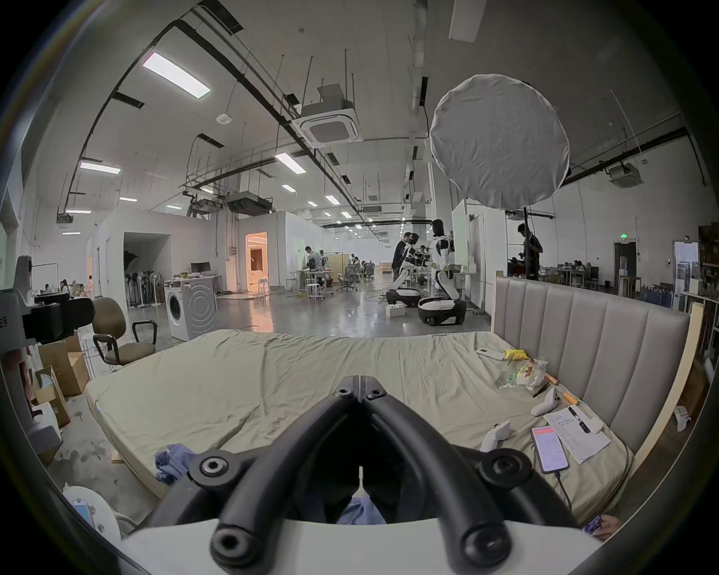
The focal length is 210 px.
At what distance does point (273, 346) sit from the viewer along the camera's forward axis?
3.629ft

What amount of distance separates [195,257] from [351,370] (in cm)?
768.3

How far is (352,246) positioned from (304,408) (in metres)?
7.19

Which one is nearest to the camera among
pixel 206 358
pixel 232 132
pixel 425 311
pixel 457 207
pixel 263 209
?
pixel 206 358

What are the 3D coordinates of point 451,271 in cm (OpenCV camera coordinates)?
(137.7, -25.0, 300.0)

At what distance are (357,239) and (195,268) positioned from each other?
5800 mm

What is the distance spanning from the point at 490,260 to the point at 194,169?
9072 millimetres

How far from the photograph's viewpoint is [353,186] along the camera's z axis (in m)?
7.91

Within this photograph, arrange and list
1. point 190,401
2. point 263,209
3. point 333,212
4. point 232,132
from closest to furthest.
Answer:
point 190,401, point 232,132, point 263,209, point 333,212

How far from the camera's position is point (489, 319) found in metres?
2.93

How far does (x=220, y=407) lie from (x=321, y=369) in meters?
0.45

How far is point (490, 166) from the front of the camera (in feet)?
3.12

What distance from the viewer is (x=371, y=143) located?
604.2 cm

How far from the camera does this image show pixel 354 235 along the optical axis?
24.799 feet

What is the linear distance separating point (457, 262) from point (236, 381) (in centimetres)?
422.6

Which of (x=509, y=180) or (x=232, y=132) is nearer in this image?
(x=509, y=180)

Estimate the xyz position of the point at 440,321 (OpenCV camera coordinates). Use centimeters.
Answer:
(116.1, 48.0, 287.7)

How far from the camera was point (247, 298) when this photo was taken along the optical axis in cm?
600.1

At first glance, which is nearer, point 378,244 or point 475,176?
point 475,176

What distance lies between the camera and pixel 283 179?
715.6cm

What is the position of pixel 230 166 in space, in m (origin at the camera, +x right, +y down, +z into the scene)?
(-4.693, -4.424, 5.966)

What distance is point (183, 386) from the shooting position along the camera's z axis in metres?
0.60

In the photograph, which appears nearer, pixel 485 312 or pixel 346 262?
pixel 485 312
